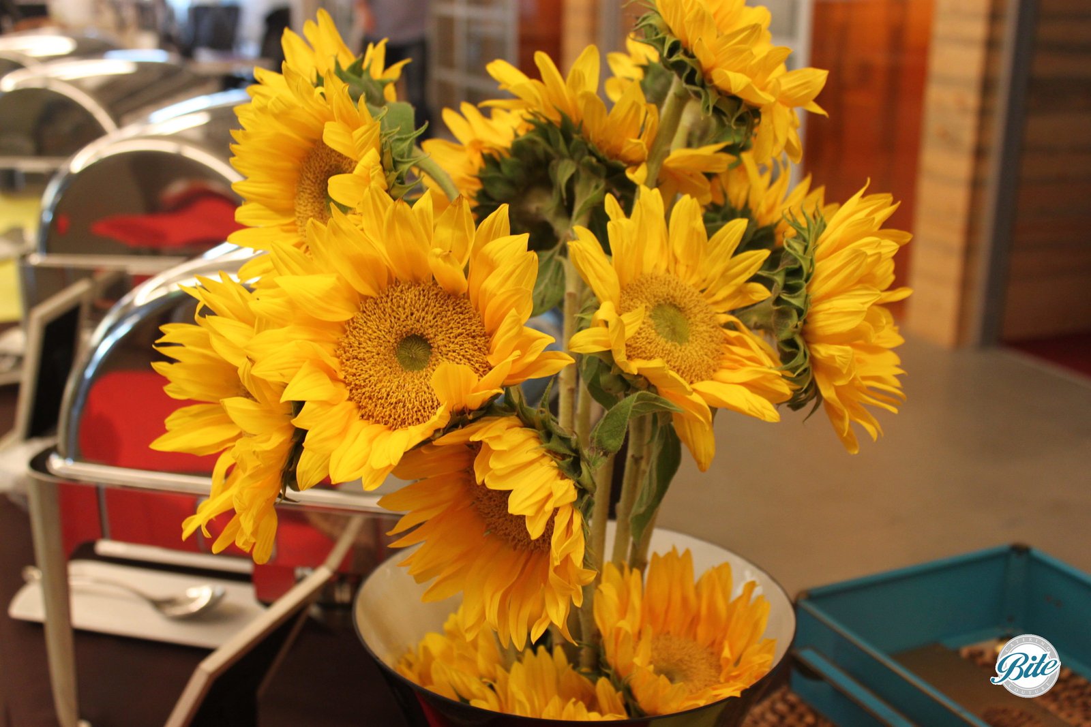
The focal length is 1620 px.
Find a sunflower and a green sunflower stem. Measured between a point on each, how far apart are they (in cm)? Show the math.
Sunflower: at (396, 329), depth ~ 67.2 cm
Green sunflower stem: at (597, 561), depth ~ 73.8 cm
Difference in the image plane ~ 13.5 cm
Depth difference = 73.8 - 67.2 = 6.6 cm
Distance = sqrt(difference in the image plane**2 + depth difference**2) = sqrt(13.5**2 + 6.6**2) = 15.0 cm
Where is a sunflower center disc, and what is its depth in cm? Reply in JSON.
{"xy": [408, 351], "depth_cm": 67.3}
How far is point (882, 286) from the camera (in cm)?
70.6
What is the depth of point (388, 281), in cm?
67.7
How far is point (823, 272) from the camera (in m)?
0.70
